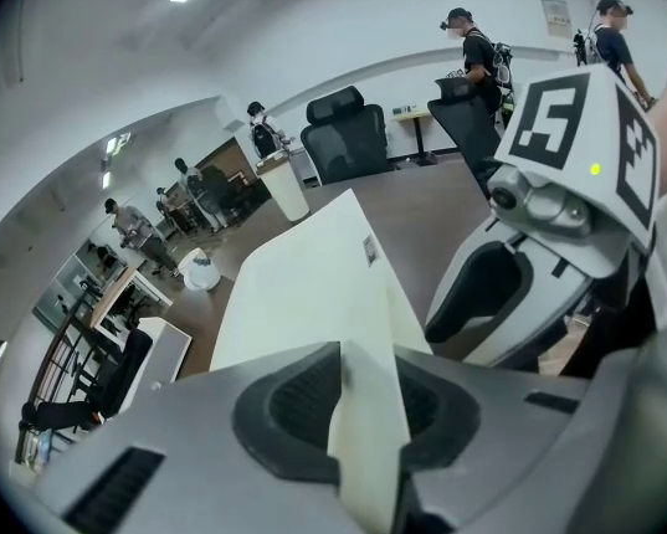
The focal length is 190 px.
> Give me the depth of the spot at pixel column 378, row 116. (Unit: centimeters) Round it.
83 centimeters, roughly.
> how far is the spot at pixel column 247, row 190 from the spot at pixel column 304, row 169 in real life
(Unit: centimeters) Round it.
Somewhere around 113 centimeters.
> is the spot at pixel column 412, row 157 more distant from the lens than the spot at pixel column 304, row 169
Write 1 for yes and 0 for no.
0
